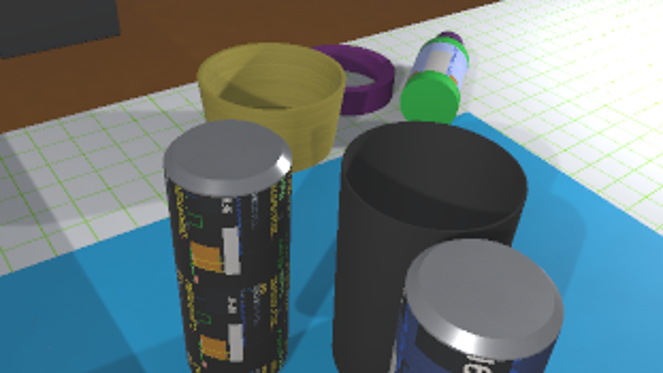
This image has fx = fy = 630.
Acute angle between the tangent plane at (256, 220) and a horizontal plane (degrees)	90
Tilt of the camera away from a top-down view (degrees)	52
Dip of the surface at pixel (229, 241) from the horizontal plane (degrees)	90
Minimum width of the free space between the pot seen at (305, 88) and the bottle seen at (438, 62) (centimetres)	6
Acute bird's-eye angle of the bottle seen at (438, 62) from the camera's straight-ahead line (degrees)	14
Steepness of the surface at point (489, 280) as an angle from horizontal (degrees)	0
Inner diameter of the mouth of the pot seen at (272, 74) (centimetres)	11
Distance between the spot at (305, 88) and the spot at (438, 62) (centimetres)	12
